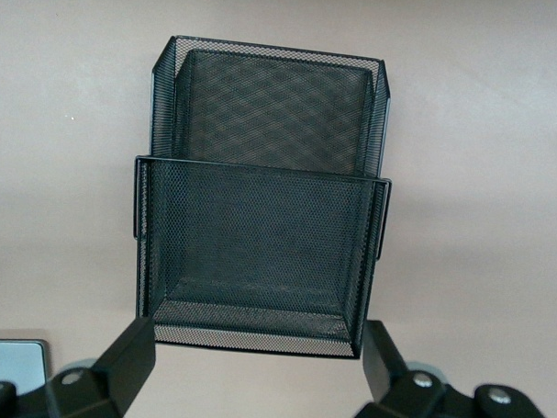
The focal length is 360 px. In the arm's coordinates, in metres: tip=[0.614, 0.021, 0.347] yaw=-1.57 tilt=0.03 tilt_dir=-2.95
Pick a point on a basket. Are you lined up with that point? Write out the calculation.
Basket: at (258, 256)
Going straight down, the gripper lands at: (274, 205)
Gap right in the image ≈ -0.024 m
Gap up in the image ≈ -0.073 m
Image right, in the arm's axes = (cos(yaw), sin(yaw)) = (cos(-1.57), sin(-1.57)) = (0.001, -1.000)
Image up, in the arm's axes = (-sin(yaw), cos(yaw)) = (1.000, 0.001)
Move = gap right * image right + gap up * image up = -0.024 * (0.001, -1.000) + (-0.073) * (1.000, 0.001) = (-0.073, 0.024) m
New position = tip + move = (0.614, 0.021) + (-0.073, 0.024) = (0.541, 0.045) m
Distance to move = sqrt((-0.073)^2 + 0.024^2) = 0.077 m
Lined up (within 0.02 m)? 0.077 >= 0.02, so no
